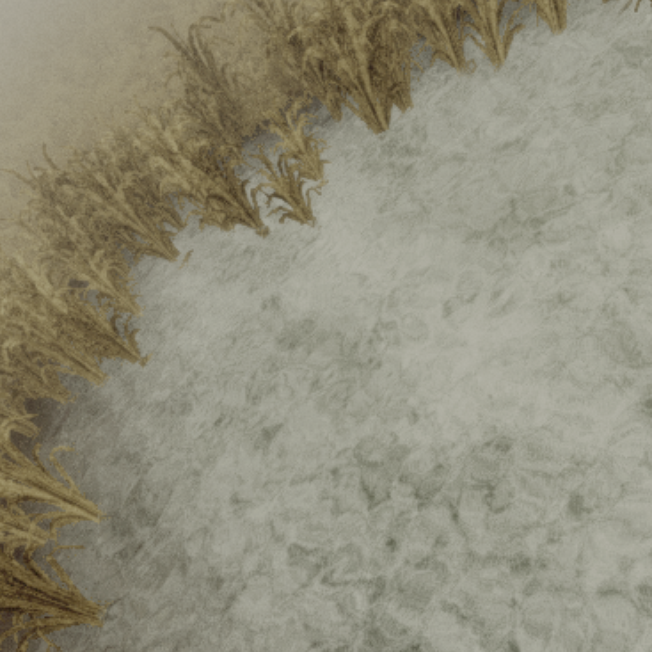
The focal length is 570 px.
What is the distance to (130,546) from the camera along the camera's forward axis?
5.41 metres

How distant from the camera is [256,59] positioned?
10.1 meters

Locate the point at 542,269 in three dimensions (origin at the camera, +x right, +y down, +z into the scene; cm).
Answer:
(194, -50, 518)

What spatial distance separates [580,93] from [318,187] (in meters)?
3.16

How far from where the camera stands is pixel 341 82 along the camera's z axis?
680 cm

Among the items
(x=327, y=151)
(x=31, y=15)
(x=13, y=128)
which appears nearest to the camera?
(x=327, y=151)

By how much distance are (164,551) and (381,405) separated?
7.99 ft

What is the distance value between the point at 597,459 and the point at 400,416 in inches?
61.9

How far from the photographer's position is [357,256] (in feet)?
21.0

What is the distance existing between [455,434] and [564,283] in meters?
1.65

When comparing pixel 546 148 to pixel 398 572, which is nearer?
pixel 398 572

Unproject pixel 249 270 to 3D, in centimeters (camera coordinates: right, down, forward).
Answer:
(-97, -68, 721)

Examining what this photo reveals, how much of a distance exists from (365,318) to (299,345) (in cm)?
76

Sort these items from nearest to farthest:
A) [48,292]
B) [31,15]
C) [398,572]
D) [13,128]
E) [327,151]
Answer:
[398,572]
[48,292]
[327,151]
[13,128]
[31,15]

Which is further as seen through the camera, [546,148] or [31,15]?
[31,15]

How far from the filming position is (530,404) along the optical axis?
4.49 meters

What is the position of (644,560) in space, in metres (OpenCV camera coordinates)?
(1.98, 1.47, 3.54)

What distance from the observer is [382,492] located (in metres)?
4.60

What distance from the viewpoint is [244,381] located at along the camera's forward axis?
6092 millimetres

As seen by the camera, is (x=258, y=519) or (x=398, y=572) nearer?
(x=398, y=572)

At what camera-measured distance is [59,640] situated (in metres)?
5.10

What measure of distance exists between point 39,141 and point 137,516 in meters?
11.7

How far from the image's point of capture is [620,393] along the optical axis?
4.21 metres
